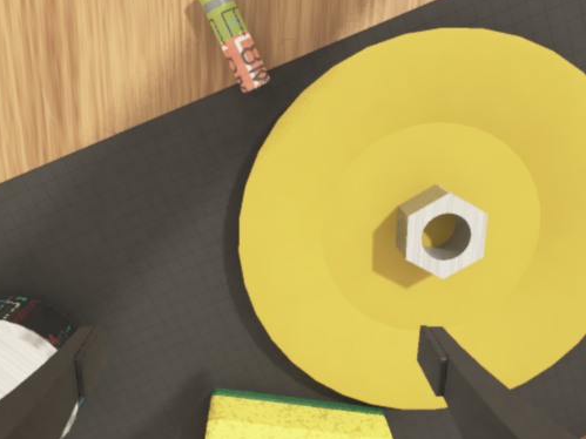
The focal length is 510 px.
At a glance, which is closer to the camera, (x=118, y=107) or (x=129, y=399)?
(x=118, y=107)

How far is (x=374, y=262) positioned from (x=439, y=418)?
11.3 centimetres

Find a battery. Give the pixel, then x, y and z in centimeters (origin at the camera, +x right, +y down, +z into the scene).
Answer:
(233, 34), at (-2.7, -8.4, 22.9)

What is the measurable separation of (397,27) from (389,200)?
85 mm

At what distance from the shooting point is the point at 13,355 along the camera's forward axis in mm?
245

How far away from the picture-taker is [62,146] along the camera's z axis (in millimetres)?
253

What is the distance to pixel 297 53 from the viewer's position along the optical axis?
9.76 inches

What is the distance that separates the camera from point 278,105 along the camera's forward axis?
0.25 m

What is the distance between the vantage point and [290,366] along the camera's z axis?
0.970 ft

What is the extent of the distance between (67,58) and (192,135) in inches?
2.77

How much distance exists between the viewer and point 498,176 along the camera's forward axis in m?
0.27

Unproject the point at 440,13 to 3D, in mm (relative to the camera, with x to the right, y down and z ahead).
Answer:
(71, -99, 246)

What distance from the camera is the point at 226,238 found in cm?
27.1

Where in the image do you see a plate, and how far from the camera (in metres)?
(465, 143), 0.261 metres

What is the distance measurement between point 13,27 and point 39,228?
10.1cm

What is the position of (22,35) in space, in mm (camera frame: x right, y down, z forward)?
(-130, -89, 237)

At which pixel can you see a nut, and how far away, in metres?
(455, 247), 0.264 metres

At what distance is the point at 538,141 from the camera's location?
0.847ft
